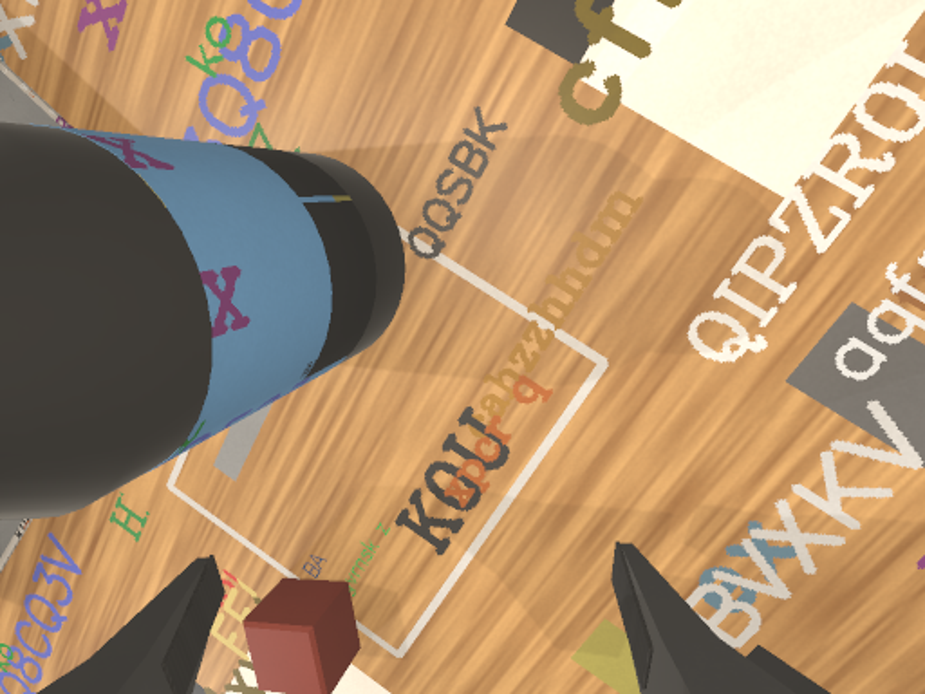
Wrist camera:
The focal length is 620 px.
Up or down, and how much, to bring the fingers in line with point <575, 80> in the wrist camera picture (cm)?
To bring the jaws onto point <575, 80> vertically in the wrist view, the gripper should travel 7.9 cm up.
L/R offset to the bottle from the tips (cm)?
The lateral shift required before the jaws line up with the bottle is 2.4 cm left.
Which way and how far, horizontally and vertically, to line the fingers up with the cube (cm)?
Along its own axes, the gripper should go toward the cube by 2.7 cm left and 3.4 cm down.
